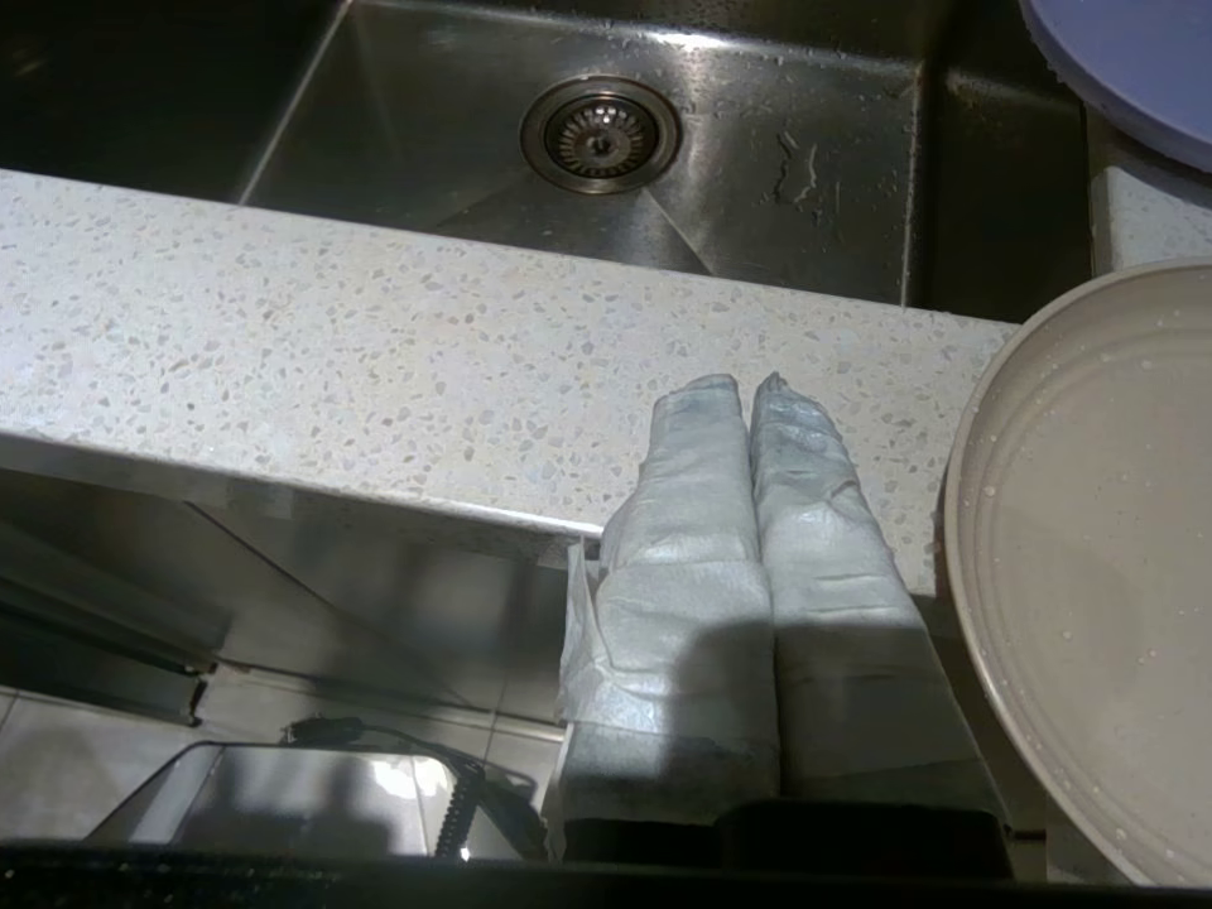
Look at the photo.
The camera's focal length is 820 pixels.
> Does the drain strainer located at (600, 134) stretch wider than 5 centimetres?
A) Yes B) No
A)
